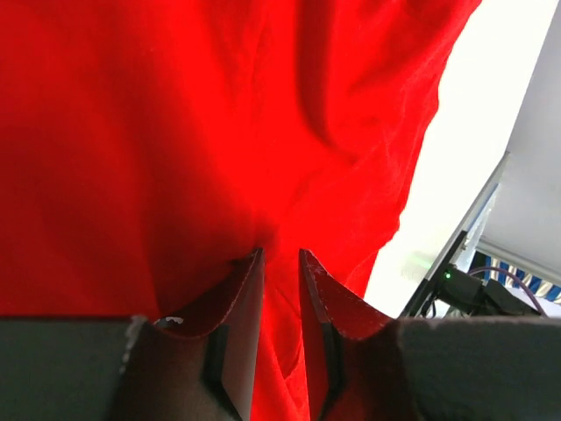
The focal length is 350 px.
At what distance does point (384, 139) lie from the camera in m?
0.195

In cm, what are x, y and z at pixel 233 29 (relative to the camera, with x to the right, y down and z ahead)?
(-1.3, -5.9, 10.6)

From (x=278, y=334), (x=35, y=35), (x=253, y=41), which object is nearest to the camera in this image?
(x=35, y=35)

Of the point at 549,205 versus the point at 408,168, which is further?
the point at 549,205

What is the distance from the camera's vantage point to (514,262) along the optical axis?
0.826 m

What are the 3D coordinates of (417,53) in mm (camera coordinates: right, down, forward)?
(75, -89, 184)

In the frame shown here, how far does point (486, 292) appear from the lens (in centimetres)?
55.5

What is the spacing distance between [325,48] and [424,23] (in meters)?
0.085

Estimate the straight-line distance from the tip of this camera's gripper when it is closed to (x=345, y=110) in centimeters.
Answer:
7.9

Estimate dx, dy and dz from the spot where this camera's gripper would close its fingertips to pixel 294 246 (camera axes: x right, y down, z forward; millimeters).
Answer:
(11, -4, 26)

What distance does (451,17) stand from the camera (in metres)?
0.188

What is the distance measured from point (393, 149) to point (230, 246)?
0.440 ft

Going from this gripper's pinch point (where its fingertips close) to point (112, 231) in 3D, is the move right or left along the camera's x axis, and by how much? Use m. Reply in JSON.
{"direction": "left", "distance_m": 0.045}

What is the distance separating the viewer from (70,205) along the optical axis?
89 mm

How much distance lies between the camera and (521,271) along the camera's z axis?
2.742 feet

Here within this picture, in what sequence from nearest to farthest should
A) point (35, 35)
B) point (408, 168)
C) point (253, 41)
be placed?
point (35, 35) < point (253, 41) < point (408, 168)

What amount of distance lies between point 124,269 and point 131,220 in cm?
1.6

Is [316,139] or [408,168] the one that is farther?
[408,168]

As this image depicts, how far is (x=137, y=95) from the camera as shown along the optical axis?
0.297 ft

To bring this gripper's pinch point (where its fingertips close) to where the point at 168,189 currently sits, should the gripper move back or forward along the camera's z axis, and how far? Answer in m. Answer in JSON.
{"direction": "back", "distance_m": 0.040}

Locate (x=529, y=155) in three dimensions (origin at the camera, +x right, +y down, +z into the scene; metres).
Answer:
(0.489, -0.127, 0.664)

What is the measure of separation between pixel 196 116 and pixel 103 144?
1.11 inches

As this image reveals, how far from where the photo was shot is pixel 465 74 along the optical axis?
285mm

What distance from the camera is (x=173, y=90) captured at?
0.097 meters

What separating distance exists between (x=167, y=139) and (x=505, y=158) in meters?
0.764

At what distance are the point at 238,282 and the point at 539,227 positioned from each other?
89.0cm

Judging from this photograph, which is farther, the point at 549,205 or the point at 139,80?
the point at 549,205
